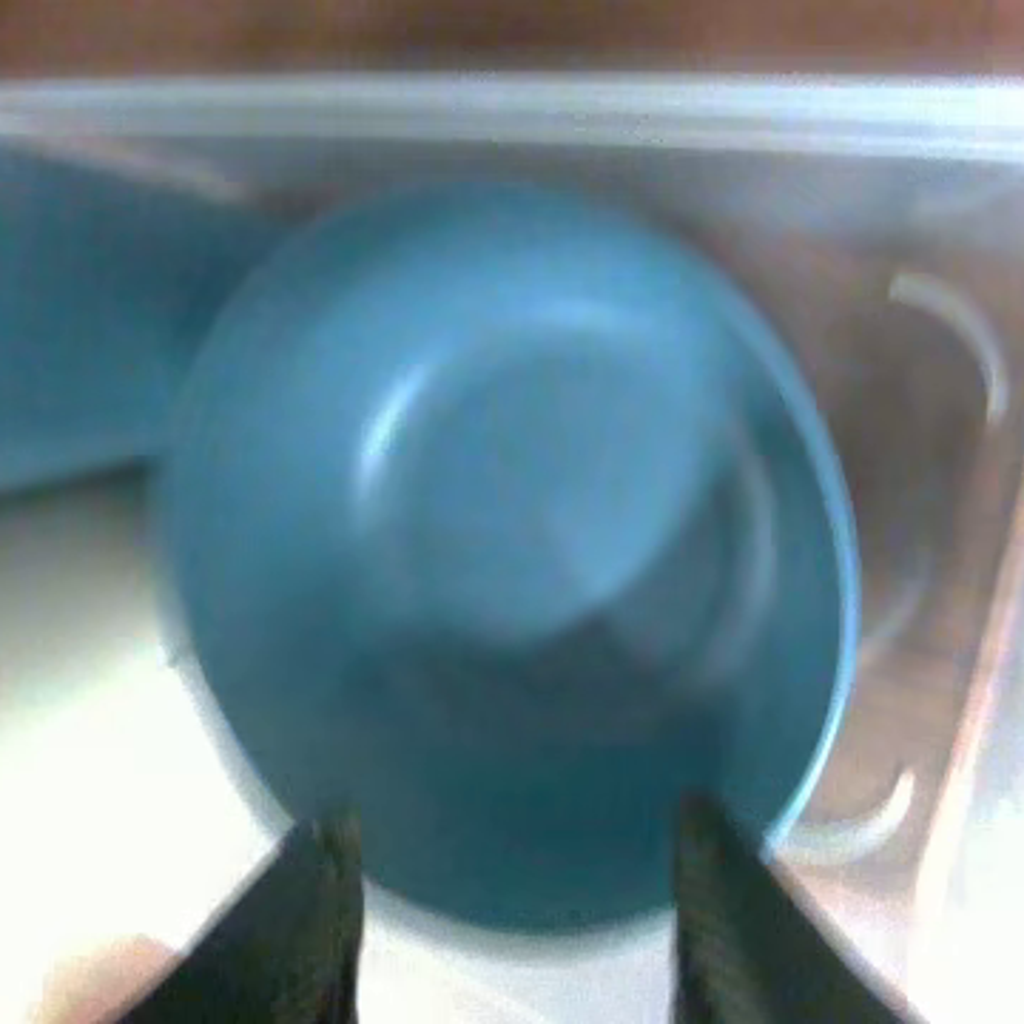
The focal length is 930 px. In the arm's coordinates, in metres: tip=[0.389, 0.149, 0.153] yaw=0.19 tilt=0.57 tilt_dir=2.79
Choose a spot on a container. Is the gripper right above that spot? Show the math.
Container: pixel (988, 231)
Going straight down, the gripper lands at: (783, 576)
Offset right in the image ≈ 0.038 m
Offset up in the image ≈ 0.079 m
Image right, in the arm's axes = (cos(yaw), sin(yaw)) = (cos(0.19), sin(0.19)) = (0.982, 0.189)
Image up, in the arm's axes = (-sin(yaw), cos(yaw)) = (-0.189, 0.982)
Move = offset right * image right + offset up * image up = 0.038 * (0.982, 0.189) + 0.079 * (-0.189, 0.982) = (0.022, 0.085) m
Target = tip + move = (0.389, 0.149) + (0.022, 0.085) = (0.411, 0.234) m
Distance to move = sqrt(0.022^2 + 0.085^2) = 0.088 m
Lined up (within 0.02 m)? 0.088 >= 0.02, so no
